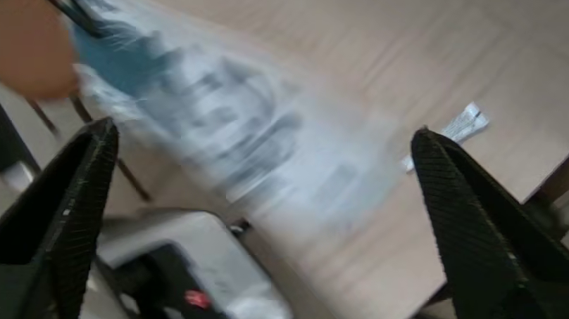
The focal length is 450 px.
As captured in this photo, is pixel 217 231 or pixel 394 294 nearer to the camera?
pixel 394 294

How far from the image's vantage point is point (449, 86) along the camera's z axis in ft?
1.216

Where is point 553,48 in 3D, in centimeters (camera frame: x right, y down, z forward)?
(20.4, -8.6, 37.3)

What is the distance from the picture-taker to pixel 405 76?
0.380m

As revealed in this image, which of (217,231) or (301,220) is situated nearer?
(301,220)

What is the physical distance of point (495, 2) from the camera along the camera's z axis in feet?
1.322

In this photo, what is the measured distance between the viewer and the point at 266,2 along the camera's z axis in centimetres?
44.1

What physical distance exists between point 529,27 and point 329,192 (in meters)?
0.213

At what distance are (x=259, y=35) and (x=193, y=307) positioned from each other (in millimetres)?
614

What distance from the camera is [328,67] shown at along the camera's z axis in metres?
0.395

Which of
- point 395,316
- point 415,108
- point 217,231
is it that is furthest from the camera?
point 217,231

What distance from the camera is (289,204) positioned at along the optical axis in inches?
13.44

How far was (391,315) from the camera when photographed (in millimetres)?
299

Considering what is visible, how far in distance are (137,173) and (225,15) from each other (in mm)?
1042

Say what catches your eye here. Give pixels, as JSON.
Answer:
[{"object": "bag", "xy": [226, 120]}]

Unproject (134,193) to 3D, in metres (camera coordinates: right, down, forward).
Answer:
(-0.463, 0.105, 1.356)

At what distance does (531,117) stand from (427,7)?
0.130 meters

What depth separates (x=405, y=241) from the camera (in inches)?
12.61
